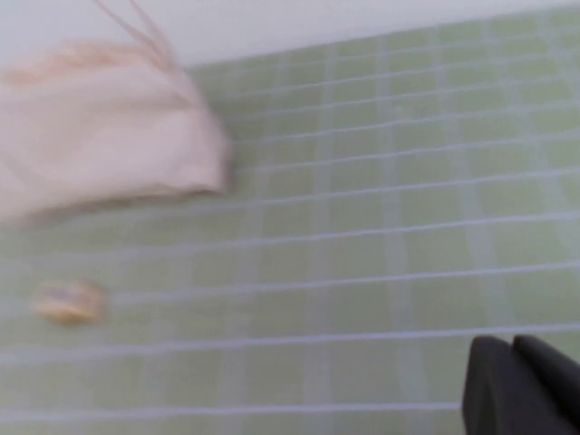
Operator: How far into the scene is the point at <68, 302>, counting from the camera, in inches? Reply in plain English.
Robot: Looks like 14 inches.
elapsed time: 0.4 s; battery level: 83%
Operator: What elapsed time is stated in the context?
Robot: 0.4 s
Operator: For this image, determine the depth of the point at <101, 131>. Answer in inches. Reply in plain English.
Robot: The point at <101, 131> sits about 15 inches away.
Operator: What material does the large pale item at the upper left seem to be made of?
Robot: Fabric, most likely
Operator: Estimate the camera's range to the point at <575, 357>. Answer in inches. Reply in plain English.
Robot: About 10 inches.
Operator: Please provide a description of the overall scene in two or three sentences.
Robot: The photo is a blurry view of a green surface patterned with pale crossing lines. A pale, pinkish-beige item that resembles a cloth bag lies at the upper left, and a small tan and orange object rests below it. A dark object, probably part of the gripper, enters the view at the lower right corner.
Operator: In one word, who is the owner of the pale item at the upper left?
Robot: Unknown; the photo cannot show this.
